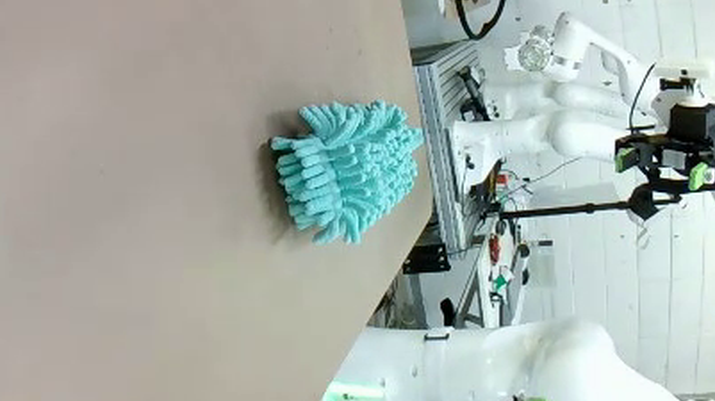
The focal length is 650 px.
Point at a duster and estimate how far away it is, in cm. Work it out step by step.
Location: (345, 171)
Opposite edges: (344, 104), (354, 243)
Size in the image = sqrt((354 - 344)**2 + (243 - 104)**2) = 139 px
True size ~ 11.1 cm
Depth = focal length * true size / size in the image = 650 * 11.1 / 139 = 51.9 cm
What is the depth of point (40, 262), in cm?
27.1
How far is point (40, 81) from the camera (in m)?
0.272
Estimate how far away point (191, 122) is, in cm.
38.7
